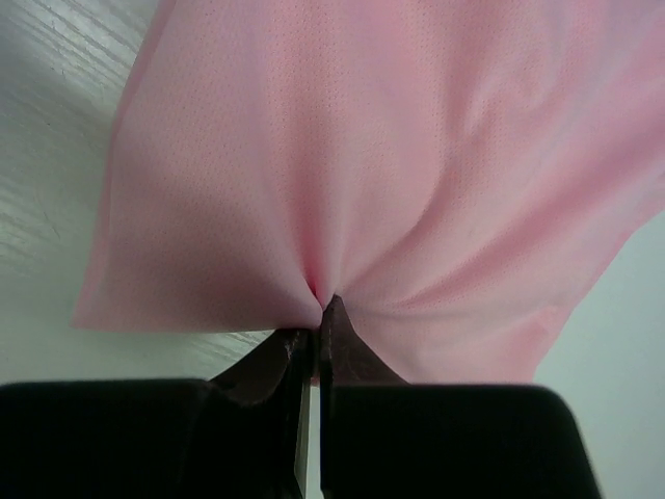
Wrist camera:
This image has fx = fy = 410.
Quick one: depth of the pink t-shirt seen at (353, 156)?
approx. 5.1 in

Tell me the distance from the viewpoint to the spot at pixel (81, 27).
approx. 4.2 in

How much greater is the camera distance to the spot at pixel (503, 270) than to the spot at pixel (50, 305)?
approx. 1.8 in

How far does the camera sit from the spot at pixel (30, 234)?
approx. 4.6 in

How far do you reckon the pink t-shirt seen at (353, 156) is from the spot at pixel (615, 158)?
approx. 5.1 in

